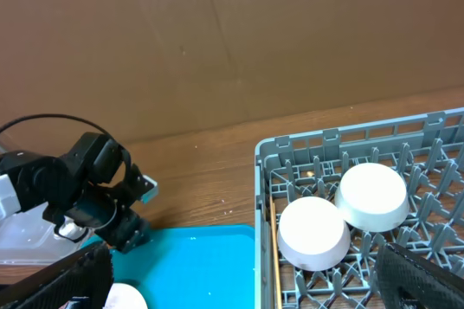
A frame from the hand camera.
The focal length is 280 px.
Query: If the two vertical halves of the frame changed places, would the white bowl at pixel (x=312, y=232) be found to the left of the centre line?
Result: Yes.
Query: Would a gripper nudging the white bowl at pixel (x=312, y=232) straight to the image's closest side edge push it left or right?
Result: Right.
